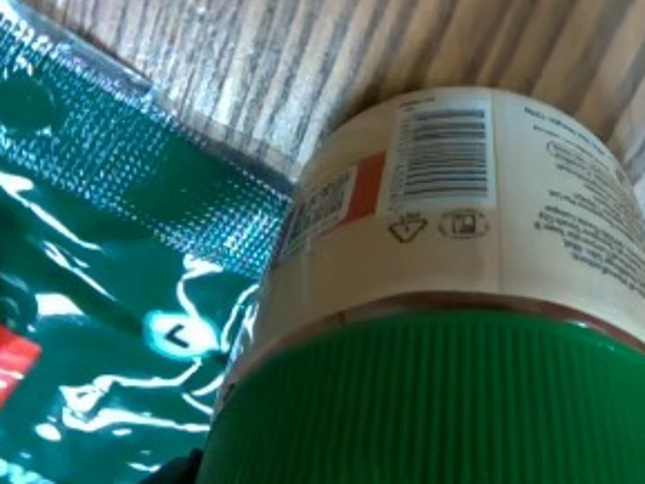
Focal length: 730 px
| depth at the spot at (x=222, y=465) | 8 cm |
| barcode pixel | (x=443, y=152) |
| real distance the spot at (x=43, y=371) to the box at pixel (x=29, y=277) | box not visible |
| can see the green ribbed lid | yes |
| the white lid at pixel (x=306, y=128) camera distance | white lid not visible |
